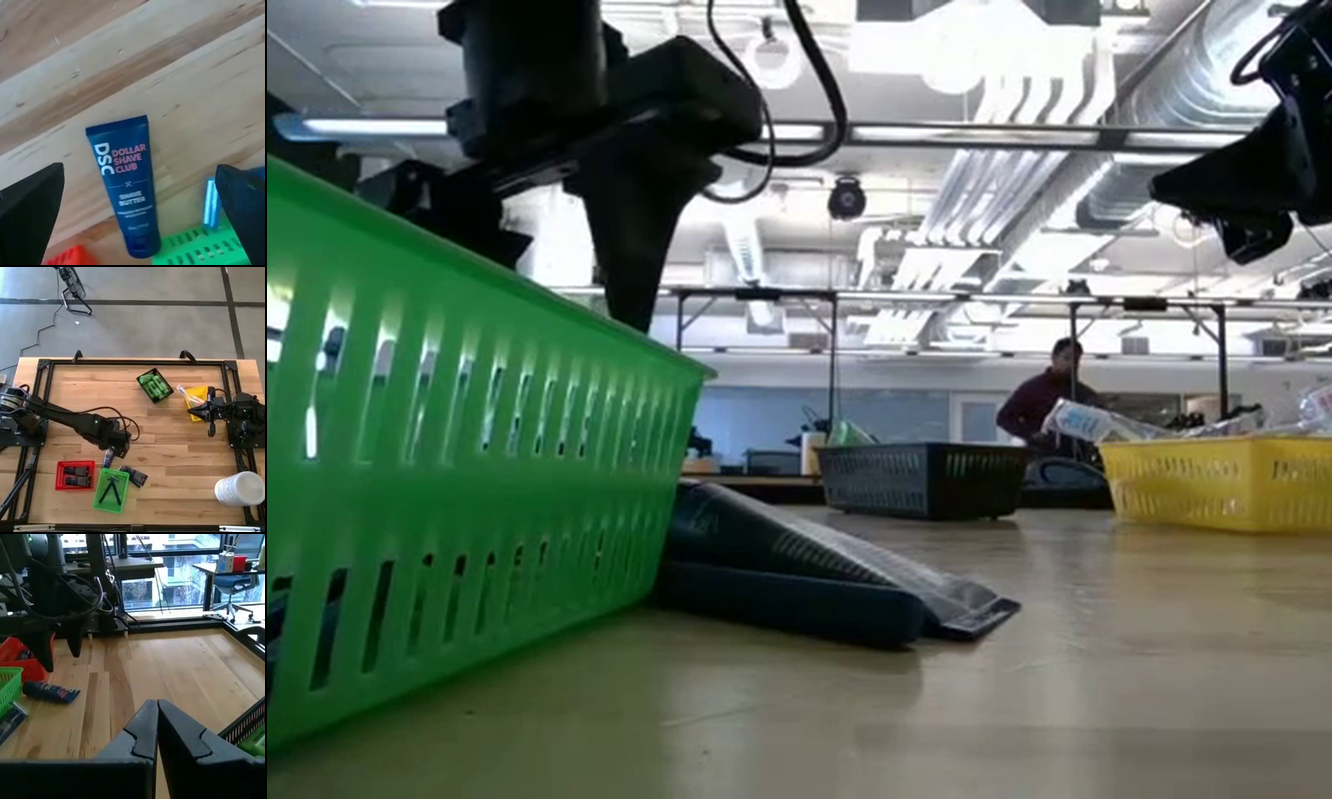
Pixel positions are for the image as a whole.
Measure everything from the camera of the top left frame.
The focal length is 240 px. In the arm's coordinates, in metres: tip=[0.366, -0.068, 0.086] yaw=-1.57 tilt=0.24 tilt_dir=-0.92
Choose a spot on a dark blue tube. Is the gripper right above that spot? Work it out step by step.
Dark blue tube: at (127, 183)
Where the gripper would land: (114, 143)
Gap right in the image ≈ 0.008 m
Gap up in the image ≈ -0.029 m
Image right, in the arm's axes = (cos(yaw), sin(yaw)) = (cos(-1.57), sin(-1.57)) = (0.001, -1.000)
Image up, in the arm's axes = (-sin(yaw), cos(yaw)) = (1.000, 0.001)
Move = gap right × image right + gap up × image up = 0.008 × (0.001, -1.000) + (-0.029) × (1.000, 0.001) = (-0.029, -0.008) m
Goal = tip + move = (0.366, -0.068) + (-0.029, -0.008) = (0.337, -0.076) m
Distance to move = √((-0.029)² + (-0.008)²) = 0.030 m
Lined up (within 0.02 m)? 0.030 ≥ 0.02, so no
